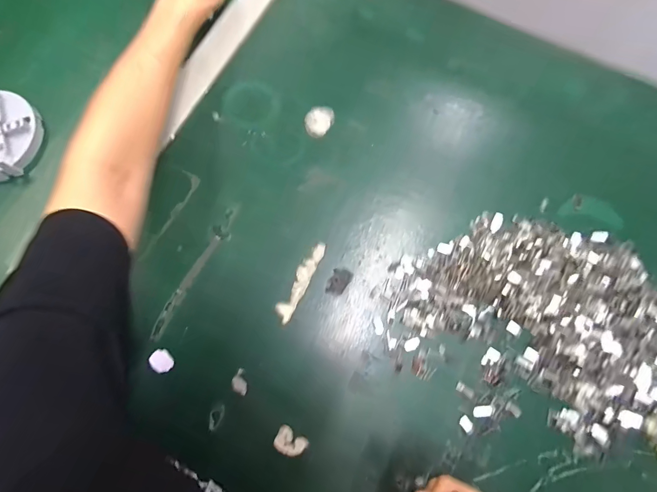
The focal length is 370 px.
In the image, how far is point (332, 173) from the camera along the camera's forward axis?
15.16 inches

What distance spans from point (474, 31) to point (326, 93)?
0.645ft

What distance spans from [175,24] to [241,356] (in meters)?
0.318

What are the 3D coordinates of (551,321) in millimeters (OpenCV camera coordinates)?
(198, 68, 352)

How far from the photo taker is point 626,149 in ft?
1.332

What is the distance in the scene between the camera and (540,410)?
33.9 centimetres

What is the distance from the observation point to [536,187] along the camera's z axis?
0.392 meters

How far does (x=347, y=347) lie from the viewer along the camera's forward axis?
0.345 m

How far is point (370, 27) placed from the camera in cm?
43.4

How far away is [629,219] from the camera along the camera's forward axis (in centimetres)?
39.1

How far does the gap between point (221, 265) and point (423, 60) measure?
0.324 meters

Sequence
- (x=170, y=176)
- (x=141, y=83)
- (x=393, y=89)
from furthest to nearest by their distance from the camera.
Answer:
(x=393, y=89)
(x=170, y=176)
(x=141, y=83)

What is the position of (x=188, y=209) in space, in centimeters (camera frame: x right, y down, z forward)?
(-14.3, -3.7, 36.3)

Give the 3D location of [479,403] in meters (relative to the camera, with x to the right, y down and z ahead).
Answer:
(0.130, 0.138, 0.335)

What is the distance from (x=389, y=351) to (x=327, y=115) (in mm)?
251

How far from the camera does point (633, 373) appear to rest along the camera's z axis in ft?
1.134

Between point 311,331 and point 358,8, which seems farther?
point 358,8

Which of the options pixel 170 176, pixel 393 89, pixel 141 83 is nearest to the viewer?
pixel 141 83

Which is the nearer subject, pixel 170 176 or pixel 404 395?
pixel 404 395

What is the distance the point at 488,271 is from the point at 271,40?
0.338 metres

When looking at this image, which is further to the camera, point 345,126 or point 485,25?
point 485,25

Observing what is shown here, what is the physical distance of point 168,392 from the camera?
322 mm

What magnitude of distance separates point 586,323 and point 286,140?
0.330 metres
